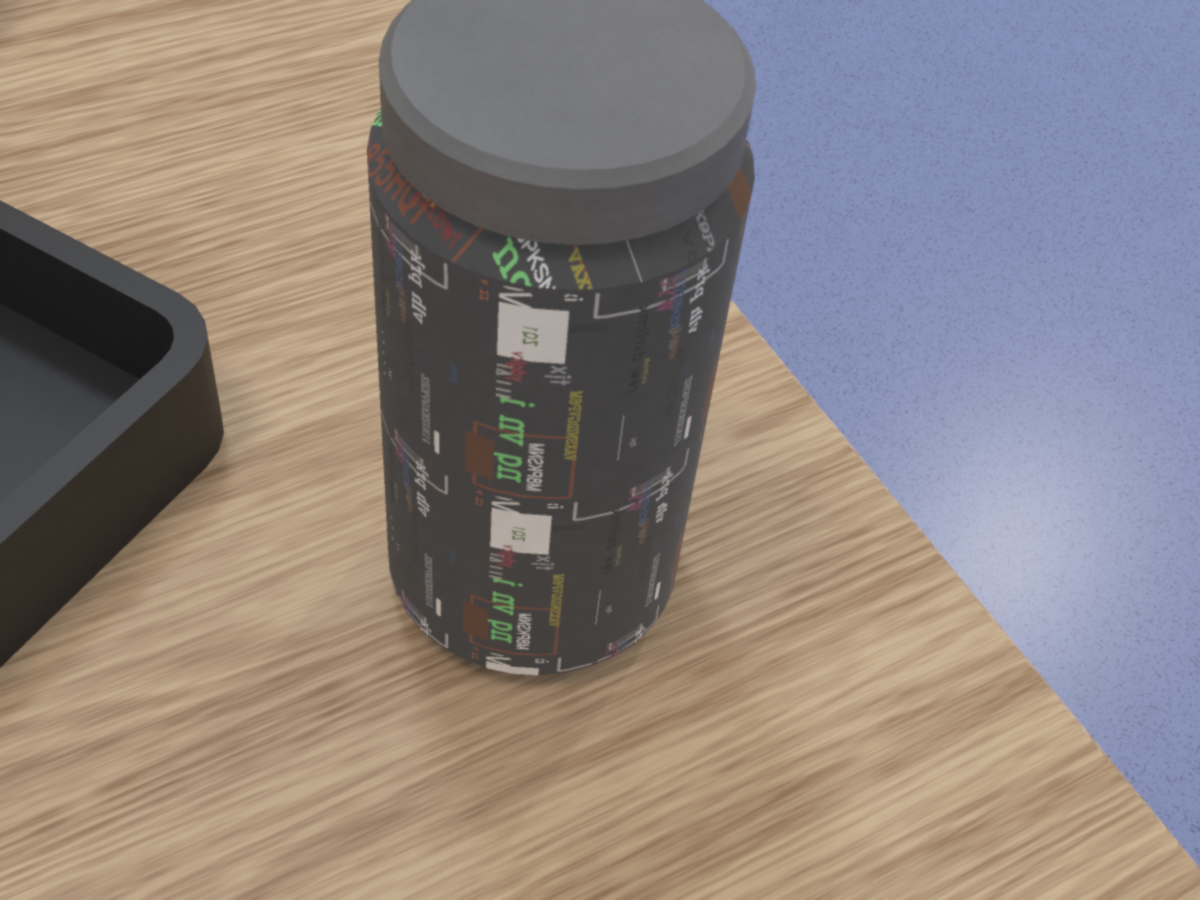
camera depth of the jar at column 550, row 309 (cm): 24
the surface at column 23, row 182 distance to camera (cm): 42
the surface at column 500, row 307 or the surface at column 376, row 505 nearer camera: surface at column 500, row 307
estimated depth of the surface at column 342, row 502 (cm): 36
